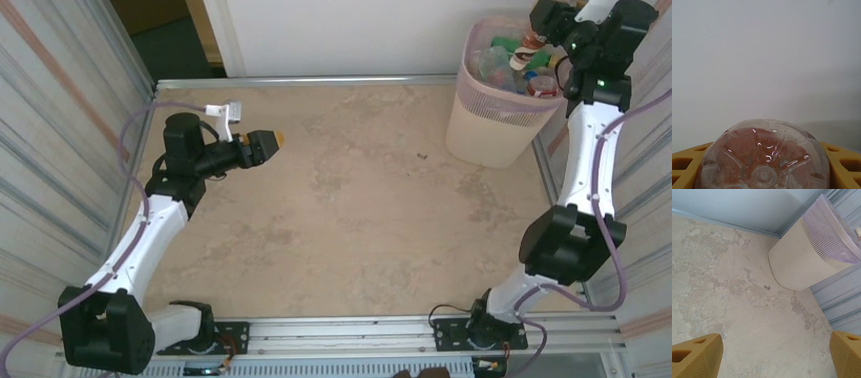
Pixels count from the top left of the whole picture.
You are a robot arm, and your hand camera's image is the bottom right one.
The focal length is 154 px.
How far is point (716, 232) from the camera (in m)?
0.519
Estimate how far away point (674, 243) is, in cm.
38.6
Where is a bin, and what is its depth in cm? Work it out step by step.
Position in the image: (800, 262)
Opposite edges: (795, 223), (826, 277)
Span in the image = sqrt((826 - 795)^2 + (277 - 223)^2) = 62 px
Physical span ≈ 23.3 cm
Distance = focal length * physical span / span in the image = 154 * 23.3 / 62 = 57.9 cm
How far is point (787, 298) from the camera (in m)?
0.614
